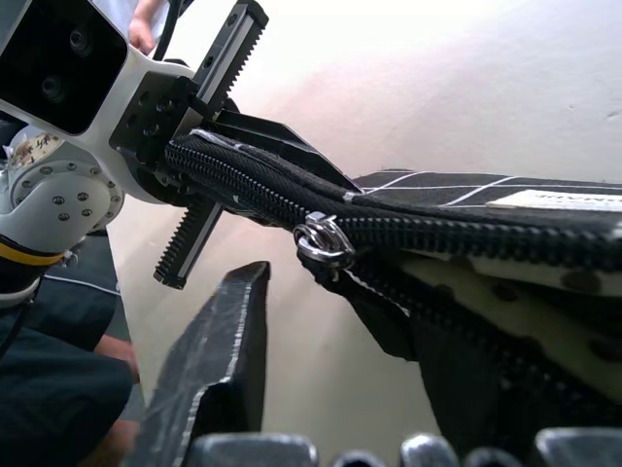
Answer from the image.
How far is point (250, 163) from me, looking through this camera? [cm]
10.0
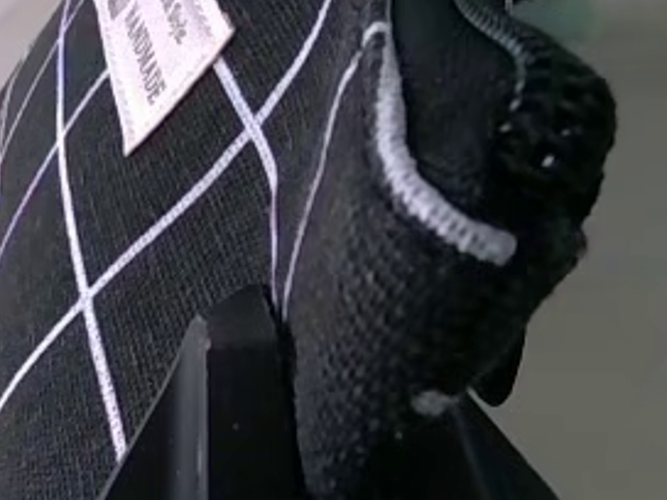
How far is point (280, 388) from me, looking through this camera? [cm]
6.9
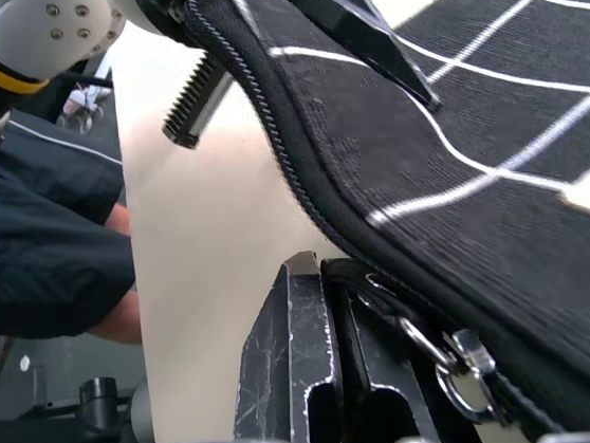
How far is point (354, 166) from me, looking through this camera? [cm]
7.1
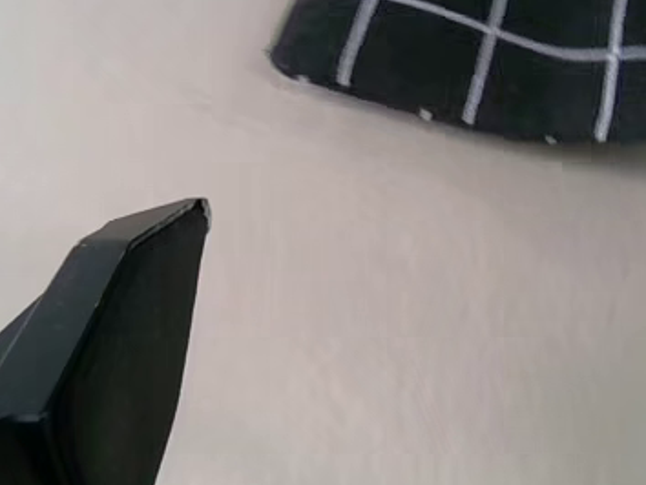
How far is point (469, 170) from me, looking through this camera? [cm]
17.7
